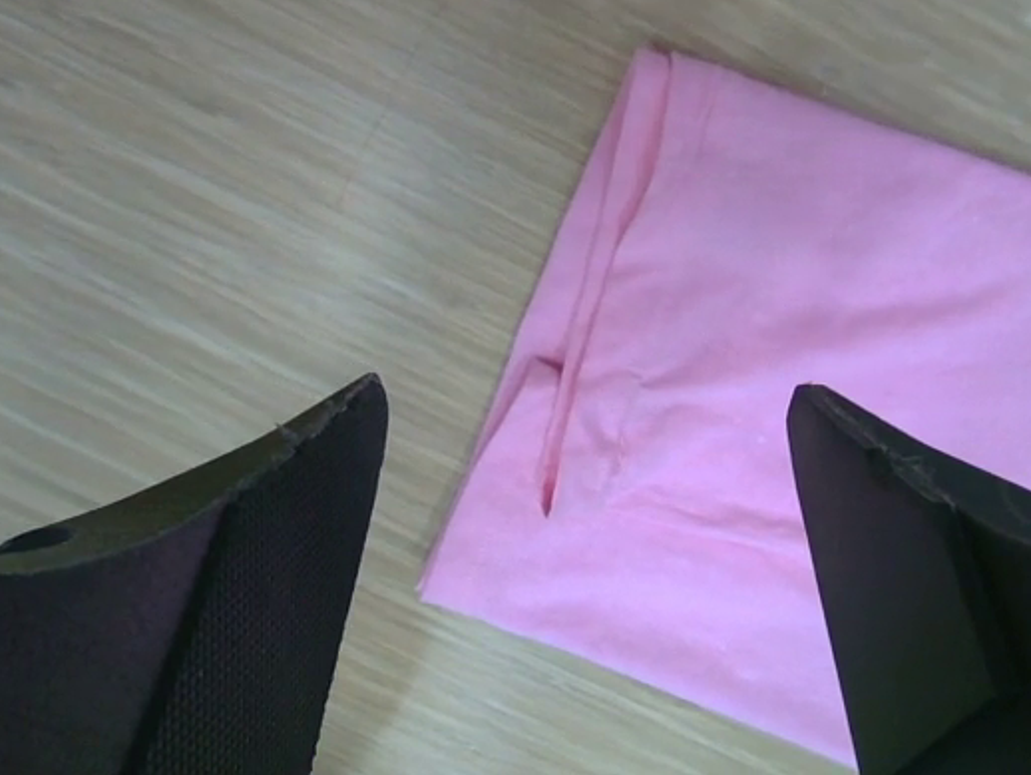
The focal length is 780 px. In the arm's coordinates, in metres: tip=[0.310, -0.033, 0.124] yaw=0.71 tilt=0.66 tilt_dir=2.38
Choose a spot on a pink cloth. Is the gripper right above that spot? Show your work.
Pink cloth: pixel (761, 242)
Where the gripper would land: (622, 288)
Offset right in the image: about 0.043 m
Offset up in the image: about 0.016 m
Image right, in the arm's axes = (cos(yaw), sin(yaw)) = (cos(0.71), sin(0.71)) = (0.758, 0.652)
Image up, in the arm's axes = (-sin(yaw), cos(yaw)) = (-0.652, 0.758)
Move = offset right * image right + offset up * image up = 0.043 * (0.758, 0.652) + 0.016 * (-0.652, 0.758) = (0.022, 0.040) m
Target = tip + move = (0.310, -0.033) + (0.022, 0.040) = (0.332, 0.007) m
Distance to move = sqrt(0.022^2 + 0.040^2) = 0.046 m
Lined up (within 0.02 m)? 0.046 >= 0.02, so no
